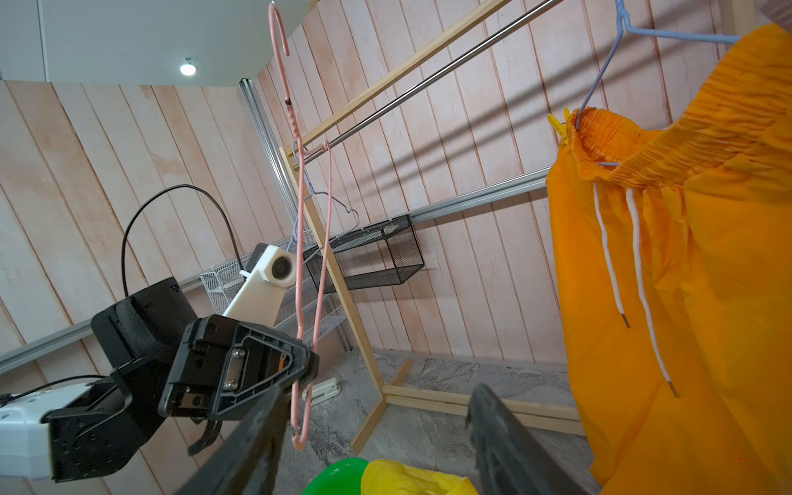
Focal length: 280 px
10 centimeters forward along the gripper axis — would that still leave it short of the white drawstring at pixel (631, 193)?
yep
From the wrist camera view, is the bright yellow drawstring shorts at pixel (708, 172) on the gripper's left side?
nope
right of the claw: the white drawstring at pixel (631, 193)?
yep
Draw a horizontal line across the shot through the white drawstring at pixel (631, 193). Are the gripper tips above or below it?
below
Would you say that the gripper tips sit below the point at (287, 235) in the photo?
yep
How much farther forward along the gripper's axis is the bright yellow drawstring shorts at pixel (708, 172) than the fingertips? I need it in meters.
0.145 meters
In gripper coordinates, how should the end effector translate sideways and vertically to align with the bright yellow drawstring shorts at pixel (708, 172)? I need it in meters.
0.242 meters right, 0.041 meters up
